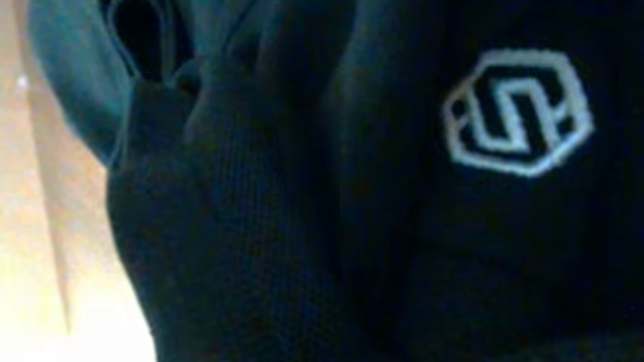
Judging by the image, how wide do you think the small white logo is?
2.0 centimeters
